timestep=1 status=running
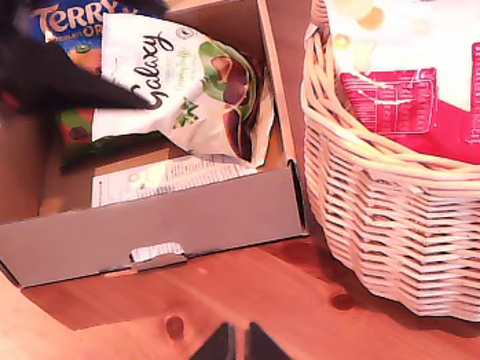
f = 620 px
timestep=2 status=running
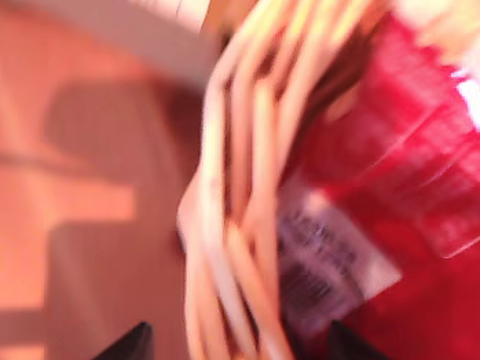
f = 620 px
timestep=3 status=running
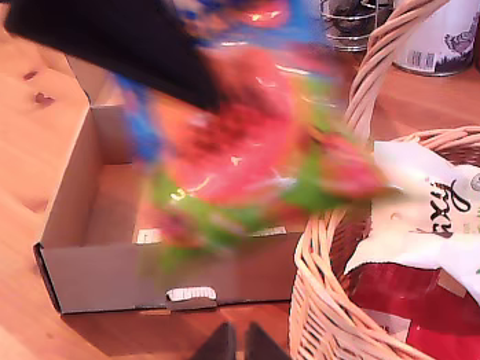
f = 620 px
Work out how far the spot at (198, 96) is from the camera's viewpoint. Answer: Around 0.231 m.
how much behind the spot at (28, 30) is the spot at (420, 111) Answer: Around 0.435 m.
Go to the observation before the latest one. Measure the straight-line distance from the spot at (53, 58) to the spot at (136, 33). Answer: Around 0.030 m.
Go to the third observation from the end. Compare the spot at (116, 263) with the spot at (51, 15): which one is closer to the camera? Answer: The spot at (116, 263).
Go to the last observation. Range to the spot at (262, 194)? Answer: Around 0.239 m.
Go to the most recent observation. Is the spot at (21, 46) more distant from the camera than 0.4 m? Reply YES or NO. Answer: YES.
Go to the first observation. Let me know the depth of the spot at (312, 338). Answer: Around 0.348 m.
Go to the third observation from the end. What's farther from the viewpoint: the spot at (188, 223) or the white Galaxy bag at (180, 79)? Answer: The white Galaxy bag at (180, 79).
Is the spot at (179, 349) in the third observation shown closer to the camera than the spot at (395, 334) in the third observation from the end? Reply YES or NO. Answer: NO.
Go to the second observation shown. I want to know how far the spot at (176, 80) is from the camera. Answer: Around 0.222 m.
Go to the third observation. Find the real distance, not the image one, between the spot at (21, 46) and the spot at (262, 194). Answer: Around 0.711 m.
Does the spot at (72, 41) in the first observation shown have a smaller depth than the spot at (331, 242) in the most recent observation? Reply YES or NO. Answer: NO.
